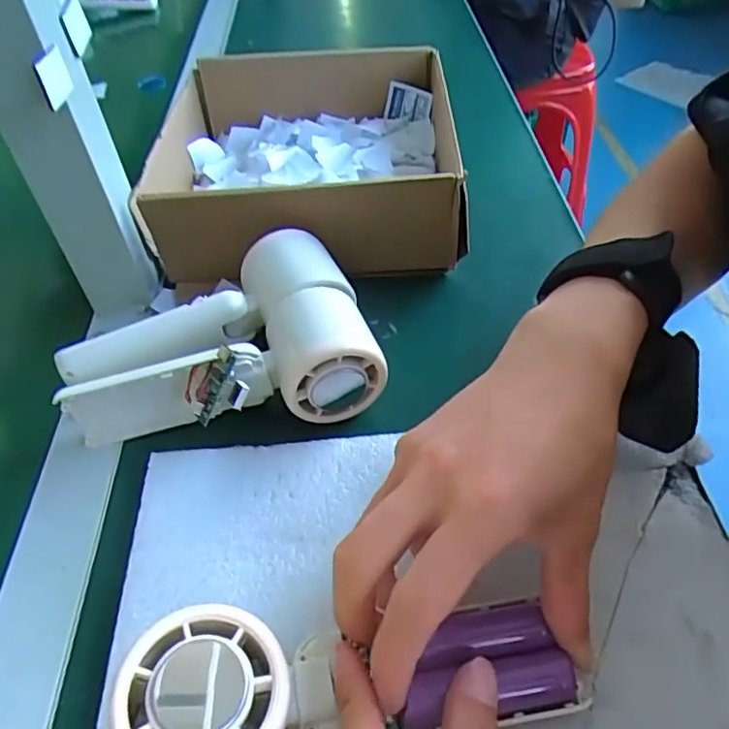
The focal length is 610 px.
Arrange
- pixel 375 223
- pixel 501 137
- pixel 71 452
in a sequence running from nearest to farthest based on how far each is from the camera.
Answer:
pixel 71 452 < pixel 375 223 < pixel 501 137

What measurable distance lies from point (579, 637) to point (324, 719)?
9.8 cm

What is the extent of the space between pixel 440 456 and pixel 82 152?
0.256m

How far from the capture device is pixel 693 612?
0.831 ft

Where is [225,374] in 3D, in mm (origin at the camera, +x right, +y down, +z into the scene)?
(-69, 5, 305)

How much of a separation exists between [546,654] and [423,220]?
0.841 ft

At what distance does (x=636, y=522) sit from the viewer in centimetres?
28.2

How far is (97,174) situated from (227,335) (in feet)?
0.371

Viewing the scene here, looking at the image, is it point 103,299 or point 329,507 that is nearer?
point 329,507

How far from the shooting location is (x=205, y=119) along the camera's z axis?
20.49 inches

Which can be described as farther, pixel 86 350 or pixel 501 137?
pixel 501 137

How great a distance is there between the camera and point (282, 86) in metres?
0.543

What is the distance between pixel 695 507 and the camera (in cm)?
28.6

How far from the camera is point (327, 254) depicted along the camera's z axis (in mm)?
371

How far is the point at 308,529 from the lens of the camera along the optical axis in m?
0.289

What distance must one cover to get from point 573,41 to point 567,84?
10.0 centimetres

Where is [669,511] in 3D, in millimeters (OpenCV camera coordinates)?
(141, 68, 284)

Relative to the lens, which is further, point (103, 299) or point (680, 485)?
point (103, 299)

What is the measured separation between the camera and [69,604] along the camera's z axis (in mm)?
279

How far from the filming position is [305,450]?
0.317m

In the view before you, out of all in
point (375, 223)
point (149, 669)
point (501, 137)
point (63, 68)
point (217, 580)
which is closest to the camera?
point (149, 669)

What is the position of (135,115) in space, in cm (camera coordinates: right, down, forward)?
(-38.2, -41.4, 102.1)

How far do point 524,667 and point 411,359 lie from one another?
0.637 feet
